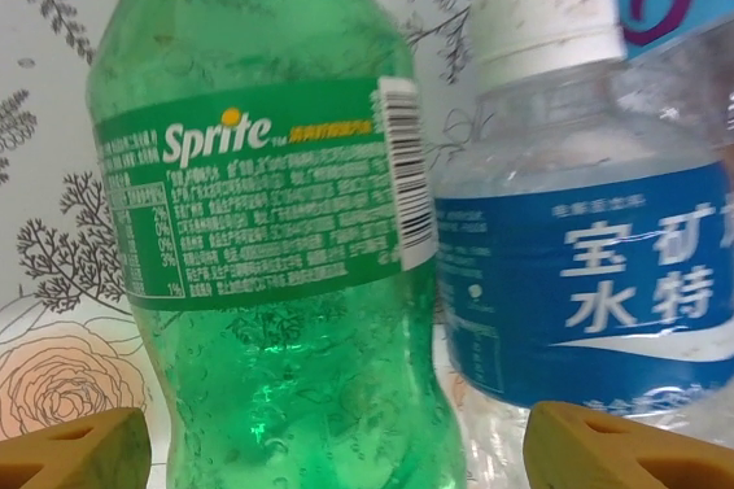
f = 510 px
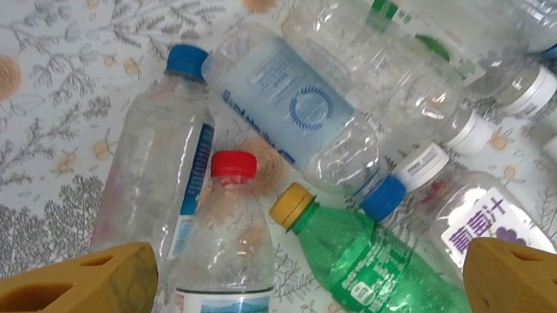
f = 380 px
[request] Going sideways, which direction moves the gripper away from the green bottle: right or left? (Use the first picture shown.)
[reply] Right
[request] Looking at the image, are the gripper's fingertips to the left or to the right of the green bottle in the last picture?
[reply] Left
